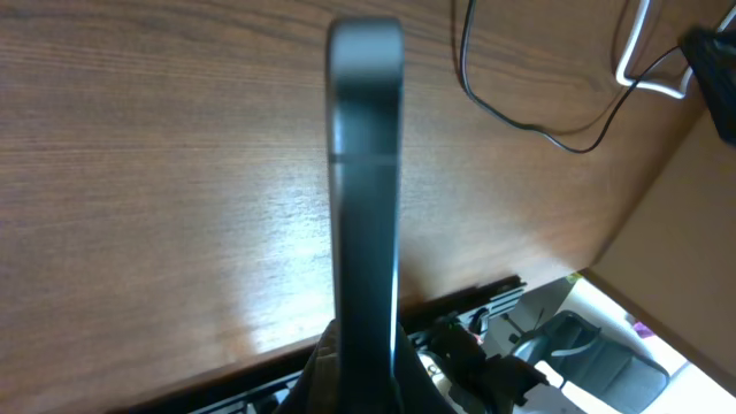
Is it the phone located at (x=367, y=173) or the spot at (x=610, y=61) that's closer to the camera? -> the phone located at (x=367, y=173)
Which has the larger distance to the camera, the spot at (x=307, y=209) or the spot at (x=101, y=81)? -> the spot at (x=307, y=209)
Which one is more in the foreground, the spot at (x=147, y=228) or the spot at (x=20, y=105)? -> the spot at (x=20, y=105)
